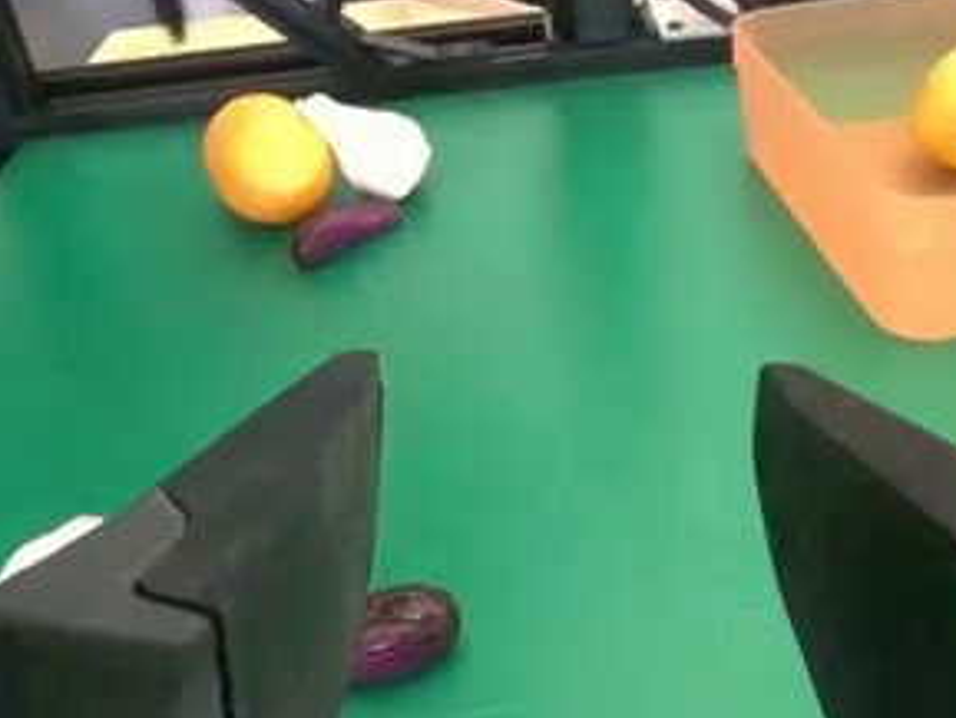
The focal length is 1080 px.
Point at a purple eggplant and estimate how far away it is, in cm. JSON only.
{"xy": [411, 617], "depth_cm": 29.6}
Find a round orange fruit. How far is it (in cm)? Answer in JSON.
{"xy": [262, 143], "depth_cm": 51.6}
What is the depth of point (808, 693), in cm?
28.2
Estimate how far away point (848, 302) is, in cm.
42.5
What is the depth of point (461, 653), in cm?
30.8
